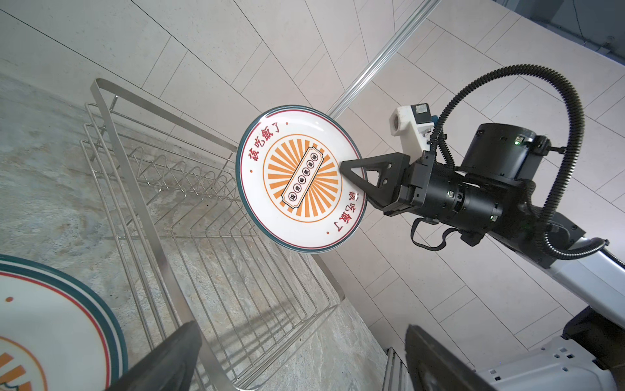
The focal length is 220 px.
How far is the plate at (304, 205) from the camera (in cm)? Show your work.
True size ≈ 17.9 cm
Opposite edges: (291, 105), (309, 252)
Size in pixels = √((309 − 291)² + (252 − 105)²) = 148 px
Distance = focal length × true size / size in pixels = 220 × 17.9 / 148 = 26.6 cm
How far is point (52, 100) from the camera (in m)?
0.362
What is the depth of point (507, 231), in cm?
26.6
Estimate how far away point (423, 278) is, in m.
0.707
